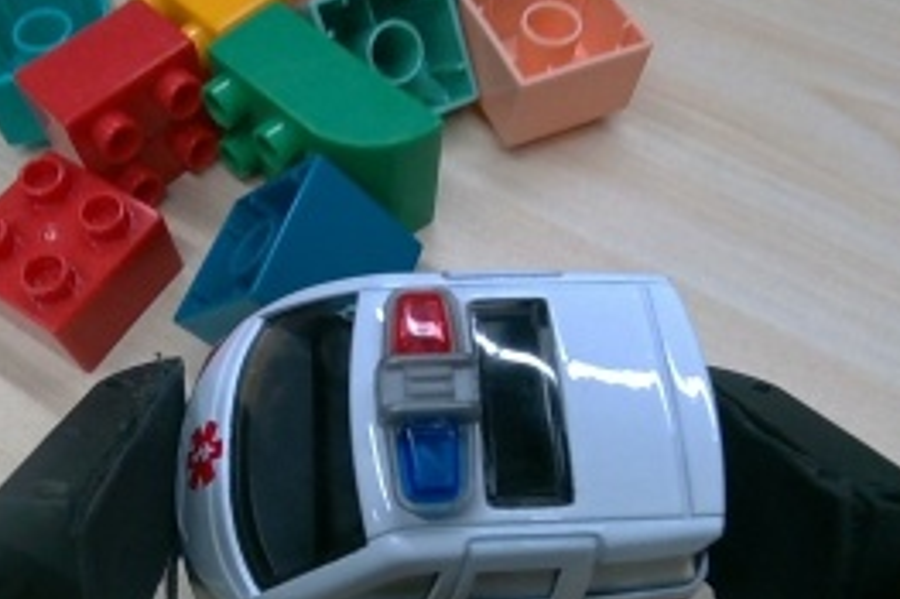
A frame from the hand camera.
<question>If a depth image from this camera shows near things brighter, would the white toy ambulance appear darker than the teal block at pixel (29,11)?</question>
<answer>No.</answer>
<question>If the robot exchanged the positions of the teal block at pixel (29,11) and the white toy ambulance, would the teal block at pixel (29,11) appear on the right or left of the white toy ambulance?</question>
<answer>Right.</answer>
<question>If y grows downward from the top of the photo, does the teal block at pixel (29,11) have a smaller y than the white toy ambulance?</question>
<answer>Yes.</answer>
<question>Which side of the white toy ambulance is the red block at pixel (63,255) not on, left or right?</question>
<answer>Right.</answer>
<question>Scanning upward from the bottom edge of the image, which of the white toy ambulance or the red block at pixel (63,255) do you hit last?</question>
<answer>The red block.</answer>
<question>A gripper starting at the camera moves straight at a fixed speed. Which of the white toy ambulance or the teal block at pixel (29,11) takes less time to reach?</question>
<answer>The white toy ambulance.</answer>
